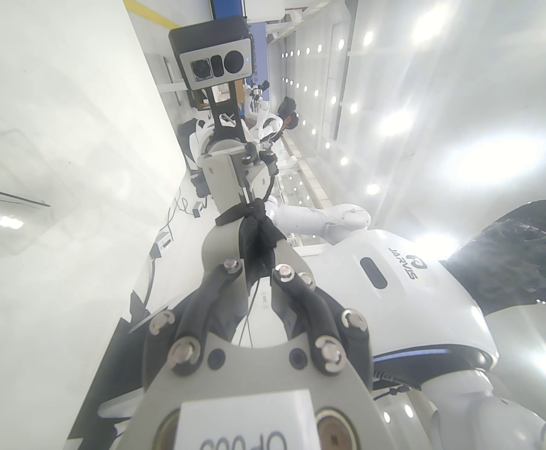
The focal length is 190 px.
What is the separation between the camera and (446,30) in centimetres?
304.7

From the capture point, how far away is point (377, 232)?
448 millimetres

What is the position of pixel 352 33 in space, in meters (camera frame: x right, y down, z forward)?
(2.172, -4.585, 4.595)

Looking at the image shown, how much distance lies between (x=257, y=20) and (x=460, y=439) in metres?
6.962

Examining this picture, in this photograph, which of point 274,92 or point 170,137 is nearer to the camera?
point 170,137

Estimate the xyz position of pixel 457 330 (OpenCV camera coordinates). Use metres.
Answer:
(0.304, 0.167, 0.297)

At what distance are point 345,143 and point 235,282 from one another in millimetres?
6327

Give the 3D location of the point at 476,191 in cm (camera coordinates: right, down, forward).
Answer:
(344.8, -51.5, 306.3)

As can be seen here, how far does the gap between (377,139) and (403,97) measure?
0.885 m

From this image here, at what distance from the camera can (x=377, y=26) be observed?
13.285 feet

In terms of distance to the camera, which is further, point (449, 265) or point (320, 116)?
point (320, 116)

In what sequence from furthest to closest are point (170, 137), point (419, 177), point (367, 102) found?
point (367, 102), point (419, 177), point (170, 137)

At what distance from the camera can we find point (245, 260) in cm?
10.9

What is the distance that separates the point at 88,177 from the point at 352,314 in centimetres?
41.5

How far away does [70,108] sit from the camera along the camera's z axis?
0.296 meters

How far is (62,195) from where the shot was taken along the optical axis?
267 mm

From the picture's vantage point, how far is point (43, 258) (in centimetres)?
23.4

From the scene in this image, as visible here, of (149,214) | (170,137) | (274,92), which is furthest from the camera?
(274,92)

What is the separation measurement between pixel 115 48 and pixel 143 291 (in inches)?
54.51

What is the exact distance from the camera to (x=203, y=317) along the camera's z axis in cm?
7.0

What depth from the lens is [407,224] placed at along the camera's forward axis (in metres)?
4.258

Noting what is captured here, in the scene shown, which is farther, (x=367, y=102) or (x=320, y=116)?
(x=320, y=116)

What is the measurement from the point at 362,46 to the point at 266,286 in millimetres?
6310
